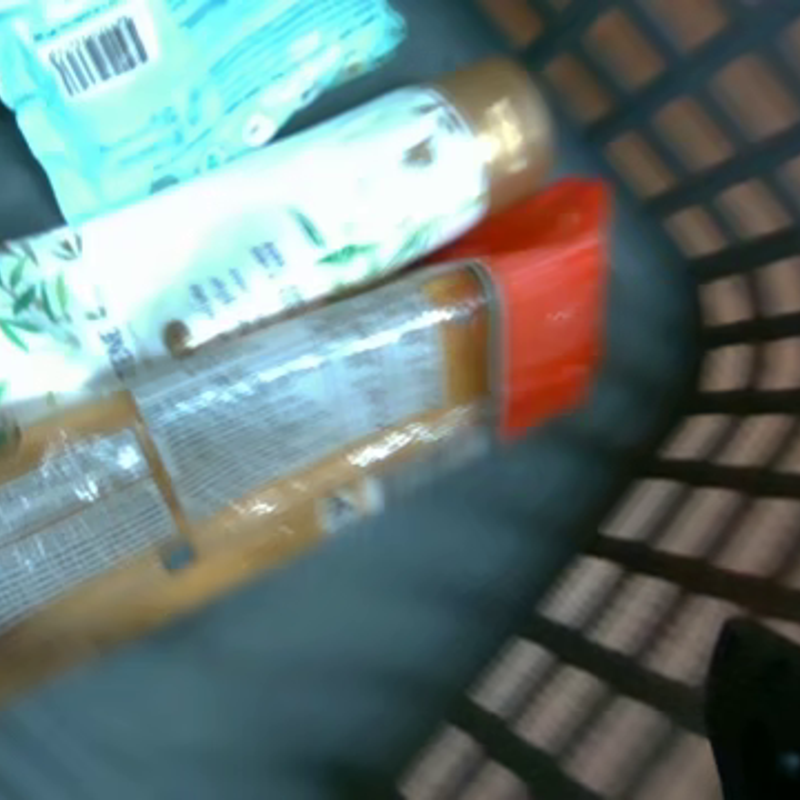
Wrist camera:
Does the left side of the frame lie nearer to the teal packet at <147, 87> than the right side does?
yes

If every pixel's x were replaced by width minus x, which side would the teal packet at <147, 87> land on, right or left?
right

